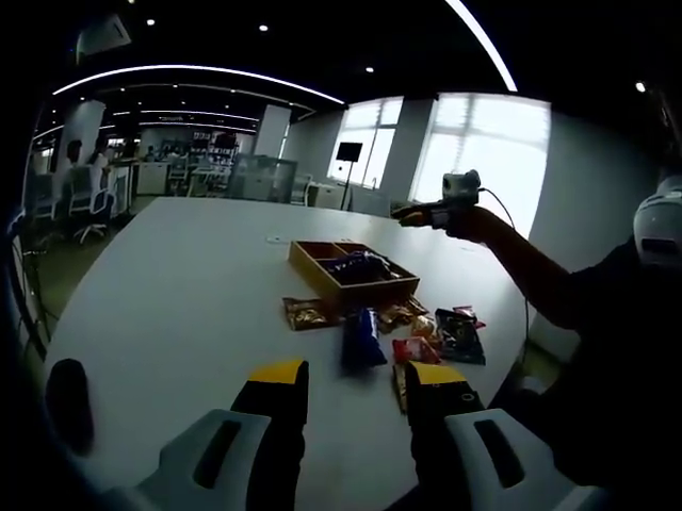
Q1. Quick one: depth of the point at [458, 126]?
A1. 2364 millimetres

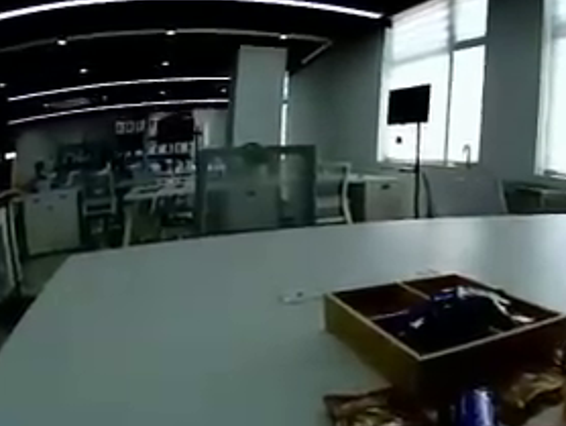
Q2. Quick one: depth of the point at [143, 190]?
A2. 3560 millimetres

